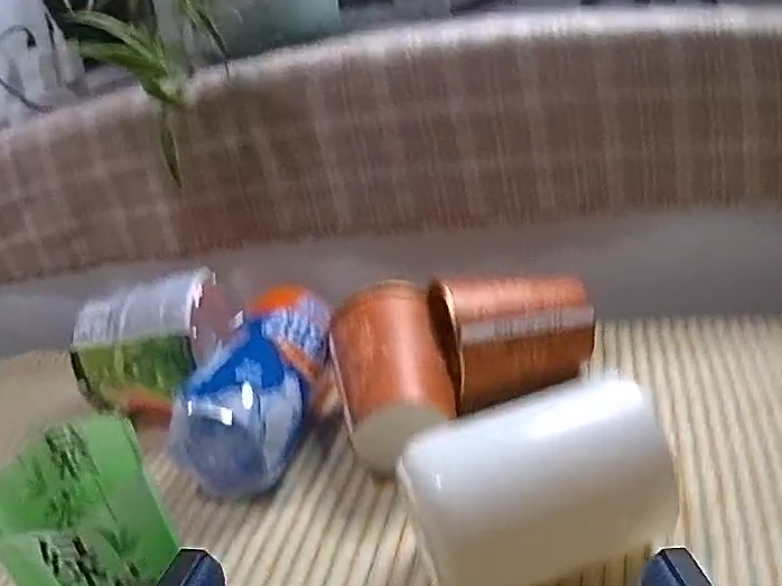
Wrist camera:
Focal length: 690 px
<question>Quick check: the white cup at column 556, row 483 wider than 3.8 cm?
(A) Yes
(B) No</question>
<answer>(A) Yes</answer>
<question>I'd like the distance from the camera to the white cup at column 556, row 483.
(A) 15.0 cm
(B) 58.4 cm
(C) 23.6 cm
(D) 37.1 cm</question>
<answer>(C) 23.6 cm</answer>
